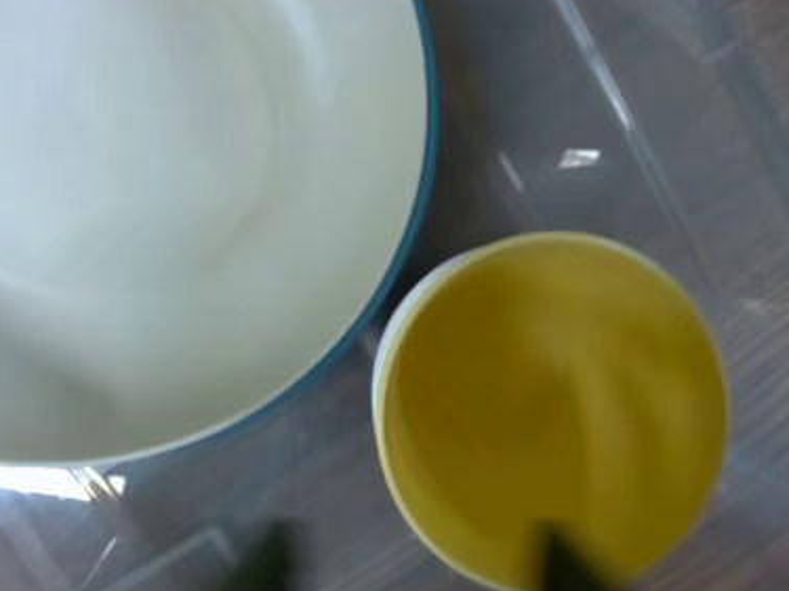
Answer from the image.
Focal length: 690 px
For the yellow cup to reach the white bowl near x=89, y=118, which depth direction relative to the camera is needed: farther or closer?
Options: farther | closer
farther

Which way must the yellow cup move, left or right in the image, to line up with the gripper?
Options: left | right
left

Taking the yellow cup as the fixed target, in which direction, right or left, must the white bowl near x=89, y=118 travel within the frame?
Options: left | right
right

On the screen, to get to the white bowl near x=89, y=118, which vertical direction does the yellow cup need to take?
Options: down | up
up

